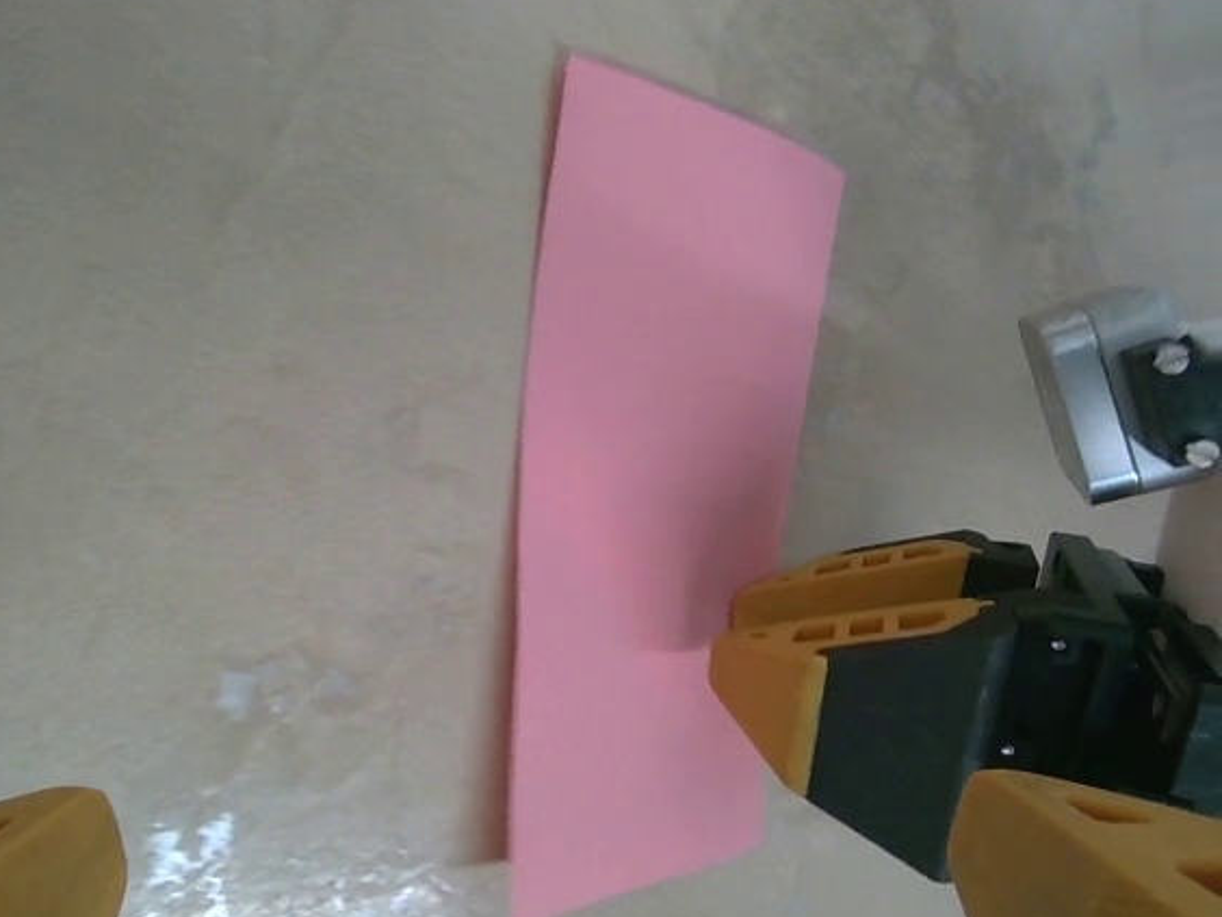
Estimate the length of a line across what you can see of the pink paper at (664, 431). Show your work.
Real size: about 21.1 cm
Opposite edges: (606, 896), (705, 104)
Size in the image = sqrt((705 - 606)^2 + (896 - 104)^2) = 798 px
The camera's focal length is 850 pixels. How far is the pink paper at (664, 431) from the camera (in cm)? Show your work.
Depth = focal length * real size / size in the image = 850 * 21.1 / 798 = 22.5 cm
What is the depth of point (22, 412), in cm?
13.5
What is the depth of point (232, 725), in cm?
16.0
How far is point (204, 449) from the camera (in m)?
0.15
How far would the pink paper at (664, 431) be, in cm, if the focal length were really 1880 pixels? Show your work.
Depth = focal length * real size / size in the image = 1880 * 21.1 / 798 = 49.7 cm
